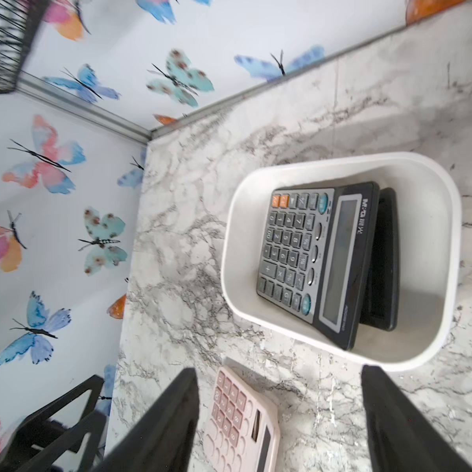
Sweeping your gaze from the left side of the picture, which of the pink plastic calculator located at (x=241, y=436) or the black calculator located at (x=314, y=261) would you notice later?
=> the black calculator
Which way, right or left in the image, would the black calculator located at (x=314, y=261) be shoved if the pink plastic calculator located at (x=241, y=436) were pushed straight into it?
=> right
